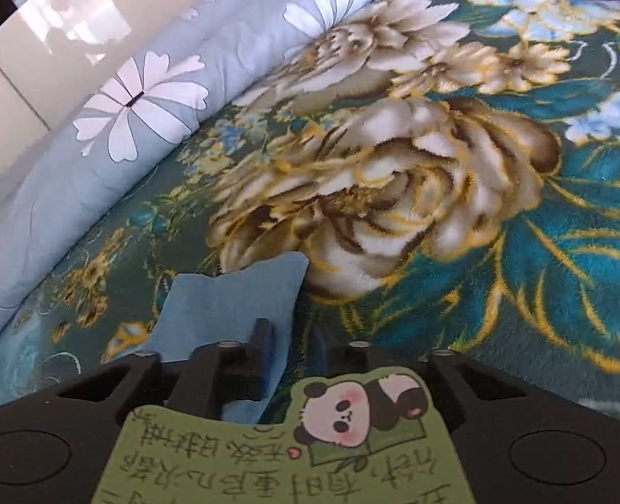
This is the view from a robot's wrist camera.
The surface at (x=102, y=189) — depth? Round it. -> 0.37 m
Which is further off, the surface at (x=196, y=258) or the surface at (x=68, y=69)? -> the surface at (x=68, y=69)
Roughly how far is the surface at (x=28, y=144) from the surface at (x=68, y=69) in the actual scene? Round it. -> 0.36 m
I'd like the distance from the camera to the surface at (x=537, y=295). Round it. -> 0.13 m
